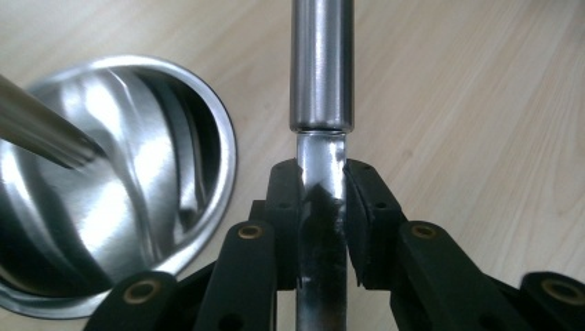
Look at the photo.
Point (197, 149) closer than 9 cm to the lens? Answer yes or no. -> no
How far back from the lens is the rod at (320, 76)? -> 9.3 cm
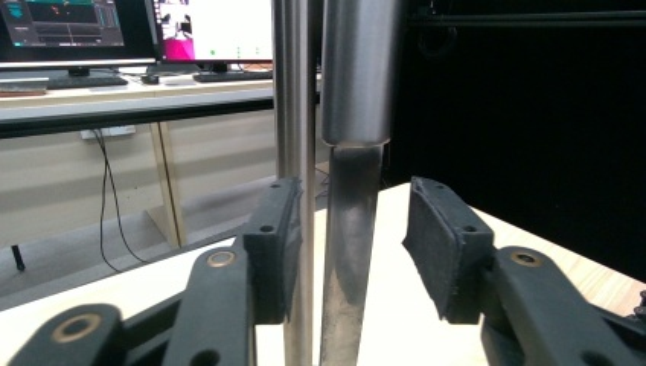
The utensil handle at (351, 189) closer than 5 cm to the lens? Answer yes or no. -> no
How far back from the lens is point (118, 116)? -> 87.9 cm
